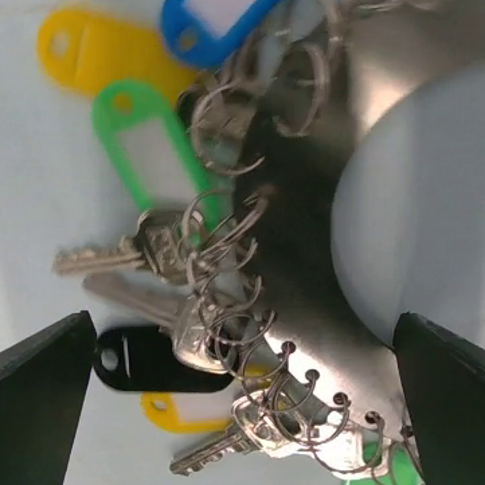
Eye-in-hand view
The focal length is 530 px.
**Question:** which way from the gripper is the yellow key at pixel x=90, y=50 in the image, left or right?
Options: right | left
**Answer:** left

**Question:** In image coordinates, is the thin key at pixel x=231, y=442 located right or left of the yellow key at pixel x=90, y=50?
Options: right | left
**Answer:** right

**Question:** relative to the thin key at pixel x=231, y=442, is the yellow key at pixel x=90, y=50 down or up in the photo
Options: down | up
**Answer:** up

